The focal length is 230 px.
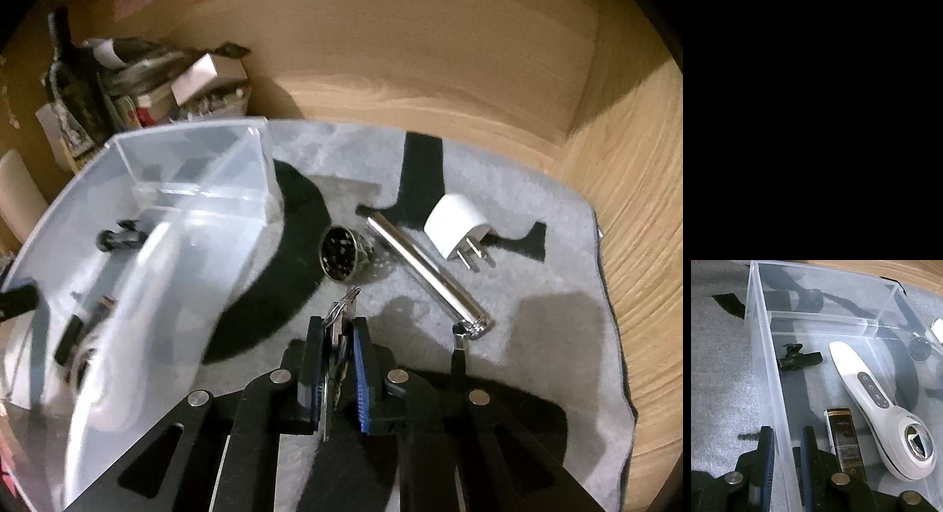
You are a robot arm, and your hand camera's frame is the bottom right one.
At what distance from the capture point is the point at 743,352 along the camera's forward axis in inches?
8.23

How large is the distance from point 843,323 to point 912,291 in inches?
9.37

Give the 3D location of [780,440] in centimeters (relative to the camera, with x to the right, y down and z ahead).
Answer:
(-1.6, 2.4, 9.9)

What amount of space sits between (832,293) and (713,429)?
0.17m

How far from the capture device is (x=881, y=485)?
0.574 ft

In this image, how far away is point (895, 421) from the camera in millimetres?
175

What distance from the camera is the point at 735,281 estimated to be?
10.01 inches

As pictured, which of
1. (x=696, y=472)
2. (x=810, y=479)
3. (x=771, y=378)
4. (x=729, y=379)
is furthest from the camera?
(x=729, y=379)

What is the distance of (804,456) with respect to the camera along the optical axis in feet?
0.32

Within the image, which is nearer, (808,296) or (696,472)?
(696,472)

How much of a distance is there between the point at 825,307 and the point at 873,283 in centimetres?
5.7

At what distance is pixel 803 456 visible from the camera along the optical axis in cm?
10.0

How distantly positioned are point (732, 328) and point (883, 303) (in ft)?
0.56

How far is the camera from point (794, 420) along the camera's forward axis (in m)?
0.19

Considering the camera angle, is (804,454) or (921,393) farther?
(921,393)

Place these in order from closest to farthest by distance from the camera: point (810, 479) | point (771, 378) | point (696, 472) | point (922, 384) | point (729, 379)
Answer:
1. point (810, 479)
2. point (771, 378)
3. point (696, 472)
4. point (729, 379)
5. point (922, 384)

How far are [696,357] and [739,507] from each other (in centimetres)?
16.3

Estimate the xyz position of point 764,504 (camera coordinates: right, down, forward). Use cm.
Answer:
(-1.7, 4.1, 7.1)

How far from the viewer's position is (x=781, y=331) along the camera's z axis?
0.24 m

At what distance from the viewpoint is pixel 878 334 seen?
0.896 feet

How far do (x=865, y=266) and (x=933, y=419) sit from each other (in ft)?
1.14

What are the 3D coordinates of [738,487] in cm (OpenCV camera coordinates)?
(-2.6, 3.5, 7.1)

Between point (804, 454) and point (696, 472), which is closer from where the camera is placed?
point (804, 454)
